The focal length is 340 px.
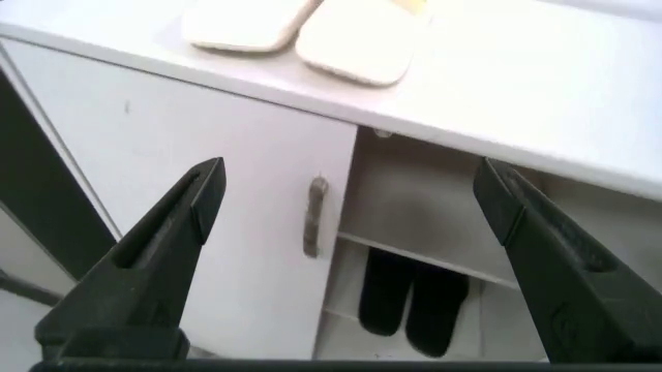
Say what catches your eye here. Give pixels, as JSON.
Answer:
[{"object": "upright handle", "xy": [314, 216]}]

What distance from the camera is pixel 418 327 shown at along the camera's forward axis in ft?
1.791

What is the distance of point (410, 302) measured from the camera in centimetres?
58.0
